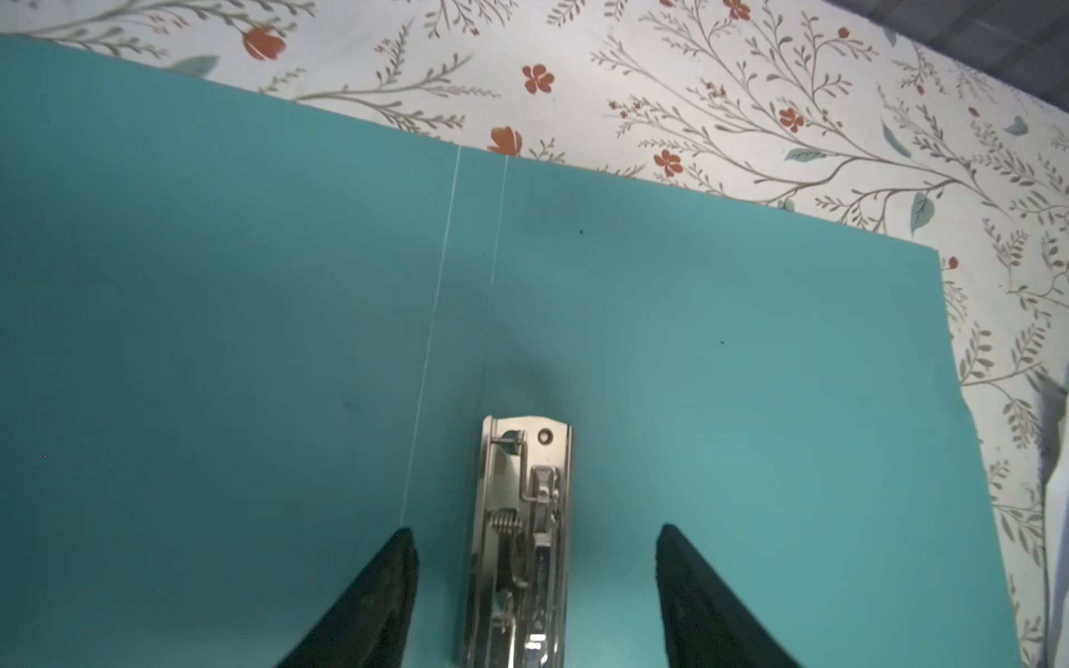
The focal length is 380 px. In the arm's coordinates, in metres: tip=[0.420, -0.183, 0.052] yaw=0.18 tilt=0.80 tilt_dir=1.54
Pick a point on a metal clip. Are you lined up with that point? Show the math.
Metal clip: at (518, 578)
Going straight down, the gripper lands at: (511, 530)
Gap right in the picture ≈ 0.003 m
Gap up in the picture ≈ -0.013 m
Picture right, in the arm's axes = (cos(yaw), sin(yaw)) = (cos(0.18), sin(0.18)) = (0.984, 0.179)
Picture up, in the arm's axes = (-sin(yaw), cos(yaw)) = (-0.179, 0.984)
Move = gap right · picture right + gap up · picture up = 0.003 · (0.984, 0.179) + (-0.013) · (-0.179, 0.984) = (0.005, -0.012) m
Goal = tip + move = (0.420, -0.183) + (0.005, -0.012) = (0.425, -0.195) m
Distance to move = √(0.005² + (-0.012)²) = 0.013 m
Lined up (within 0.02 m)? 0.013 < 0.02, so yes
